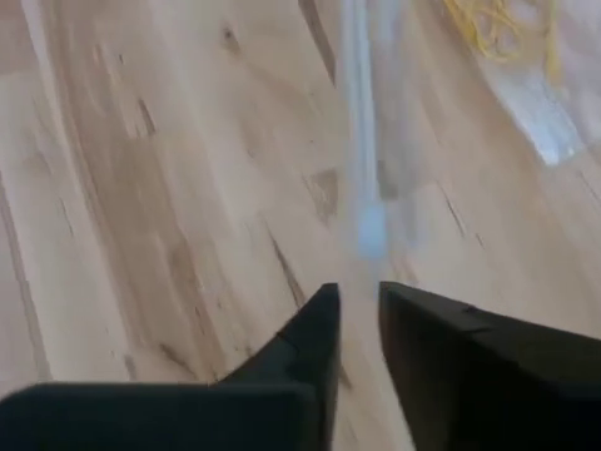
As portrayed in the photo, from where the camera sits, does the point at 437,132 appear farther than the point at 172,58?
No

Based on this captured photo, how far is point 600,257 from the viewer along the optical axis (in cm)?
21.8

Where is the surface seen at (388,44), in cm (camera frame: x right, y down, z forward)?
(5.6, -11.5, 25.5)

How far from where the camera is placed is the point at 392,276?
0.231 meters

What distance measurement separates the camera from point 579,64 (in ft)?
0.779

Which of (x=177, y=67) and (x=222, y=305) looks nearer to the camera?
(x=222, y=305)

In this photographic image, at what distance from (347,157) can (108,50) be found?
0.583 ft

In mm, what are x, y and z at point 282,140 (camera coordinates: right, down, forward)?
(-11, -52, 253)

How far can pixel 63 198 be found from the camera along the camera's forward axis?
0.264 metres

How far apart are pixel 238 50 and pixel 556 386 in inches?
10.59

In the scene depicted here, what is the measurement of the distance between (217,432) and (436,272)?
0.210m

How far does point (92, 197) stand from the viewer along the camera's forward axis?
26.2 centimetres

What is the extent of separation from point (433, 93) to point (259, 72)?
0.363 feet

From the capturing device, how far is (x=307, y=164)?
24.9cm

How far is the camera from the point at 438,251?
23.0 centimetres

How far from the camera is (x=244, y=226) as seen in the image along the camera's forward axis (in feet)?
0.810

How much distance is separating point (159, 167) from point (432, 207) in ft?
0.558

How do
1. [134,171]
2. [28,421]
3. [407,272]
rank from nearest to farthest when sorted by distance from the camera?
[28,421]
[407,272]
[134,171]

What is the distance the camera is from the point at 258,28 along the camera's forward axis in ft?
0.877

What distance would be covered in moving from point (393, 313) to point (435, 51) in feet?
0.711

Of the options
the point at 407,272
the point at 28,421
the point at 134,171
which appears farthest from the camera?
the point at 134,171

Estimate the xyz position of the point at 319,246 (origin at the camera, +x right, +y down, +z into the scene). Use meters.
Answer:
(0.012, 0.012, 0.239)
